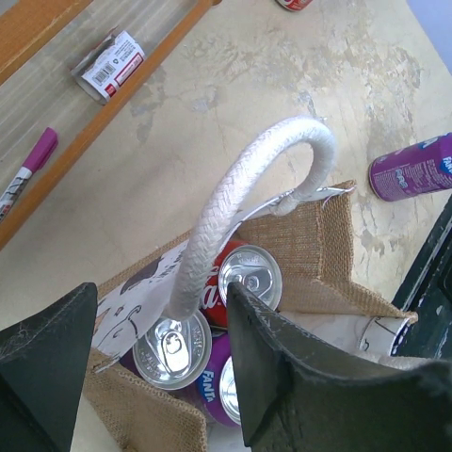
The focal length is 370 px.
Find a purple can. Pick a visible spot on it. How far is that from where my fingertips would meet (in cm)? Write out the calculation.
Where the fingertips would meet: pixel (161, 290), depth: about 14.8 cm
Purple can: pixel (439, 164), depth: about 41.7 cm
Ahead = object depth - fingertip depth = 41.7 - 14.8 = 26.9 cm
Right of the fingertips: about 30.5 cm
Down from the fingertips: about -9.9 cm
Straight-line distance = sqrt(ahead^2 + right^2 + down^2) = sqrt(26.9^2 + 30.5^2 + (-9.9)^2) = 41.9 cm
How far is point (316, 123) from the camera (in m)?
0.141
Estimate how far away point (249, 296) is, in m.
0.126
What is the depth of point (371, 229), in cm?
49.3
